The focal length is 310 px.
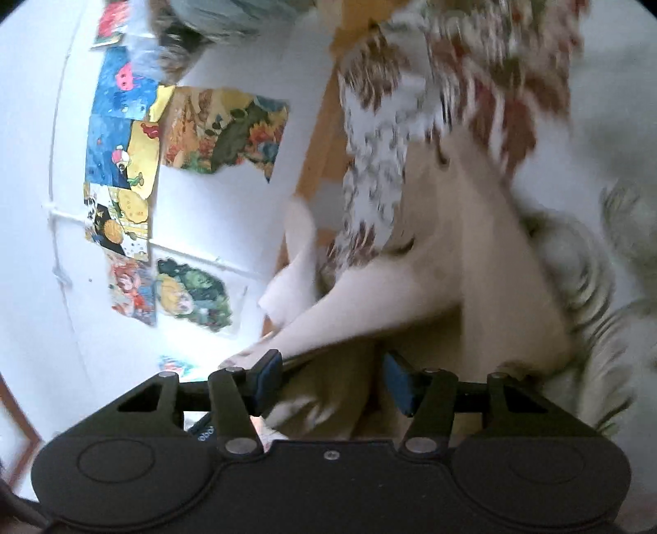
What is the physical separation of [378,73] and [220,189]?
617 mm

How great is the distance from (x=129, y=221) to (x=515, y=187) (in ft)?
3.80

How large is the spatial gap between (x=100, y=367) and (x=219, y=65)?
1619 mm

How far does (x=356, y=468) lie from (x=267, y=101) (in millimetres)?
907

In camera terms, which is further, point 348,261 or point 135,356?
point 135,356

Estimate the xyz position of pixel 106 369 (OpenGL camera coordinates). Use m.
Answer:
(-1.275, -0.485, -1.331)

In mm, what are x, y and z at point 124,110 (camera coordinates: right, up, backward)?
(-703, 584, -735)

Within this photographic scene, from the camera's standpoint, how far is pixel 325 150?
0.75 meters

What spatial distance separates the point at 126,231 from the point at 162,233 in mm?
166

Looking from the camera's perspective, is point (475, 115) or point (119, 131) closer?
point (475, 115)

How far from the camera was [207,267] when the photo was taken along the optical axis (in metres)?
1.01

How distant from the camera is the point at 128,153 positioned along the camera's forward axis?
80.7cm

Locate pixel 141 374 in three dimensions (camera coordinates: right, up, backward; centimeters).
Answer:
(-98.4, -46.7, -131.3)

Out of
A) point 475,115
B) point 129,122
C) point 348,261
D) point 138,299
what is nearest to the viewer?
point 475,115

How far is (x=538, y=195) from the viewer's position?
0.12 meters

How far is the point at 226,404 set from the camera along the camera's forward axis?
71 millimetres

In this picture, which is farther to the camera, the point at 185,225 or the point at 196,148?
the point at 185,225

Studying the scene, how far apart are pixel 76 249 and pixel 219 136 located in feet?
2.83

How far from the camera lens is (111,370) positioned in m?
1.33

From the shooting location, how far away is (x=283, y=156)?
32.48 inches

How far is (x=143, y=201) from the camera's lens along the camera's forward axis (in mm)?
886

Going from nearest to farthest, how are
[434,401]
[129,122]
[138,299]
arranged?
1. [434,401]
2. [129,122]
3. [138,299]

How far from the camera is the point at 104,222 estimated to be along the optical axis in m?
0.93
